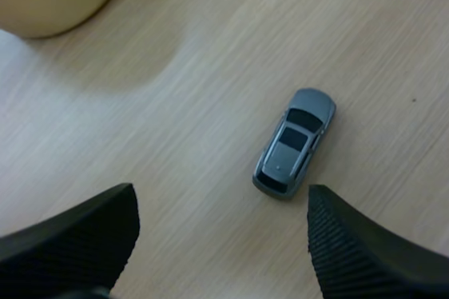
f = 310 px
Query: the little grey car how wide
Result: Approximately 2.4 centimeters
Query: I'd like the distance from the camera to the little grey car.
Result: Approximately 17.1 centimeters
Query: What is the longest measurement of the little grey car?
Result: Approximately 6.7 centimeters
